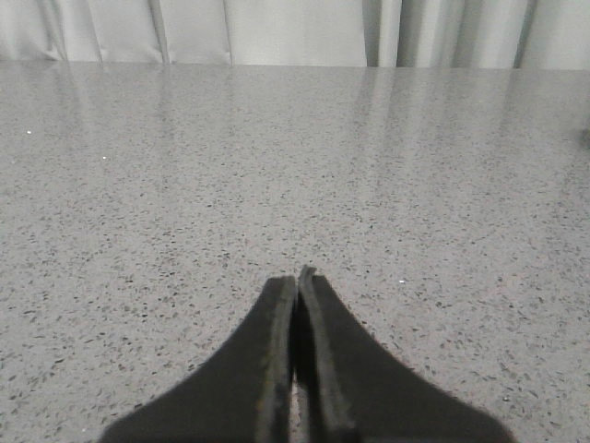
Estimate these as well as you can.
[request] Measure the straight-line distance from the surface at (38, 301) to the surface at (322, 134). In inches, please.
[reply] Close to 10.5 in.
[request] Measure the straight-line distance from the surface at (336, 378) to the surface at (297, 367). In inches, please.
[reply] Close to 1.4 in.
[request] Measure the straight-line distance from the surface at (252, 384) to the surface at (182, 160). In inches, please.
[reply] Close to 11.9 in.
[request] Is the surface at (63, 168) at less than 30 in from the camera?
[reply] yes
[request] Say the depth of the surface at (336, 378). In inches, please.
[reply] The surface at (336, 378) sits about 2.8 in away.
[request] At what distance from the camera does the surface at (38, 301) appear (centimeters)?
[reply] 21.0 cm, roughly.
